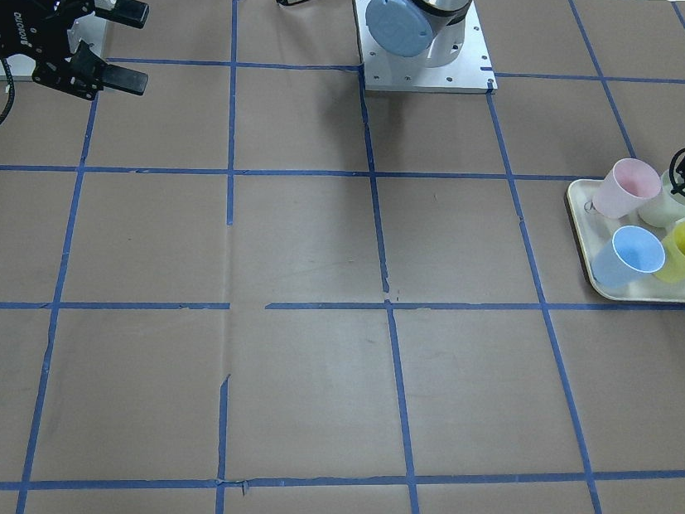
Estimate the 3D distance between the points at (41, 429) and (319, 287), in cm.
42.6
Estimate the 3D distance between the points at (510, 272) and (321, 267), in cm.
29.6
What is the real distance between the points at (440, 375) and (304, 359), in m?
0.19
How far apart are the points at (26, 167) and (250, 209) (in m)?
0.38
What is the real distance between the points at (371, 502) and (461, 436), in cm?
15.3
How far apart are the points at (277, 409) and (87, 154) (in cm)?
52.5
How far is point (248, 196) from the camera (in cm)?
94.6
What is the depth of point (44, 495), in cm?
71.6
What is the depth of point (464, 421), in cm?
78.7
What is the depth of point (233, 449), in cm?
75.3
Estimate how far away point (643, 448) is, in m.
0.78
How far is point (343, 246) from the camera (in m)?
0.91
